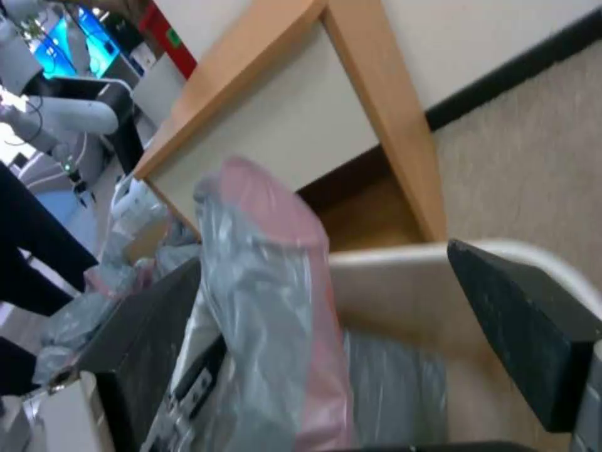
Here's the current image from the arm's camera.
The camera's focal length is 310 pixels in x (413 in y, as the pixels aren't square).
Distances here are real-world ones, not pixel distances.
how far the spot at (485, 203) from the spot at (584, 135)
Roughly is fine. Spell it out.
Nineteen centimetres

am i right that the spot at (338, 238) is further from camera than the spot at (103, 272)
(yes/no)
No

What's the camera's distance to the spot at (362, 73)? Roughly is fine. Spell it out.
Thirty-nine centimetres

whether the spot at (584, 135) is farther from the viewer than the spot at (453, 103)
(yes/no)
No

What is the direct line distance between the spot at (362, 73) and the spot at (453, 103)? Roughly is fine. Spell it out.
Fifty-one centimetres

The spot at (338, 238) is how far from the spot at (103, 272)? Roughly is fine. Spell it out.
Sixty-seven centimetres

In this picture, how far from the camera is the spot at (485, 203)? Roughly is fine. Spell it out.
Sixty-three centimetres

